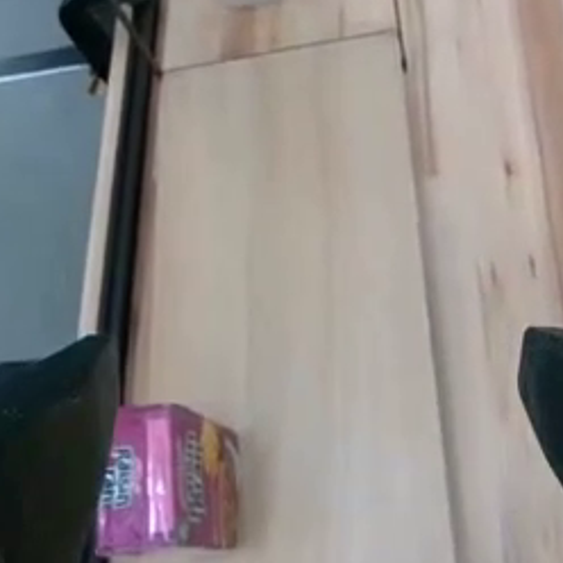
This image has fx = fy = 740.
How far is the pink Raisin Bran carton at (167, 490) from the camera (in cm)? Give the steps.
Real size: about 6.9 cm
Edge pixels: (167, 405), (167, 545)
Size in pixels = 545 - 405 = 140 px
Distance from the camera = focal length * real size / size in pixels = 740 * 6.9 / 140 = 36.5 cm
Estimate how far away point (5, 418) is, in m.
0.077
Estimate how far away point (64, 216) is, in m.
1.532
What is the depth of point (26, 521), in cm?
7.5
